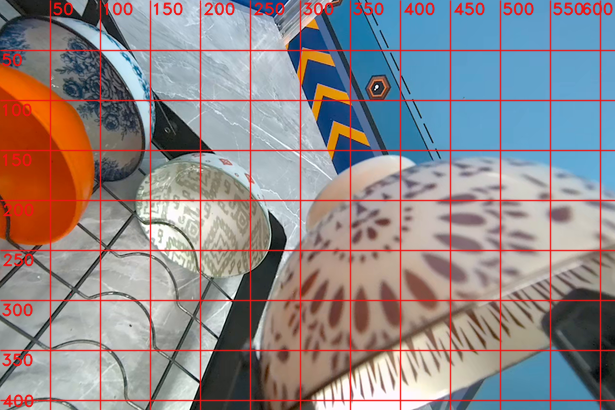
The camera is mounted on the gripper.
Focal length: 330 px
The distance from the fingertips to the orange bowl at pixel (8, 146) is 8.3 in.
